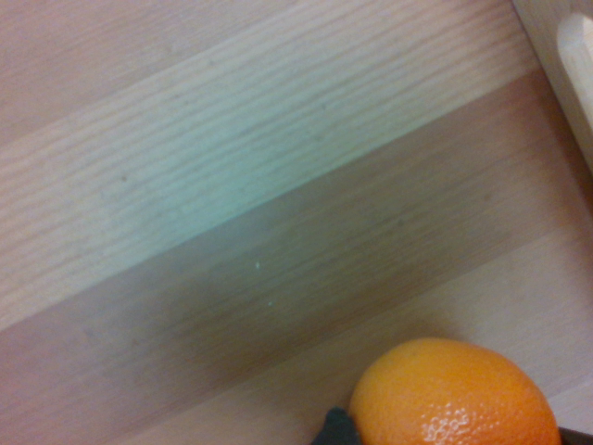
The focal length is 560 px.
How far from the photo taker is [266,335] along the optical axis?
15.8cm

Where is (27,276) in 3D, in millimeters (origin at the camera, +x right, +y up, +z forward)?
(-73, -16, 153)

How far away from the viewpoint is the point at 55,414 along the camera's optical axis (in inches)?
6.09

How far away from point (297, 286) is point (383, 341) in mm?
29

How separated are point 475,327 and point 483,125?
0.188 feet

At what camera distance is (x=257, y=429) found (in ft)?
0.520

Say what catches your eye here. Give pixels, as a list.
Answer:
- tangerine [454,393]

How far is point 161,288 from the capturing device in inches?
6.11

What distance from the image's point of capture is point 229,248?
0.156m

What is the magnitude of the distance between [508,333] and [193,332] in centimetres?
8.9

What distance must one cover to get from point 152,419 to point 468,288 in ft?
0.314

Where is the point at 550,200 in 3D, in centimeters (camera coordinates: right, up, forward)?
(7.2, 0.5, 16.1)

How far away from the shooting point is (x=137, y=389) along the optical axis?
0.156 metres

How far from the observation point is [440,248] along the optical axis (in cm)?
16.0

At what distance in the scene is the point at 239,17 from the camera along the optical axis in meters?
0.153
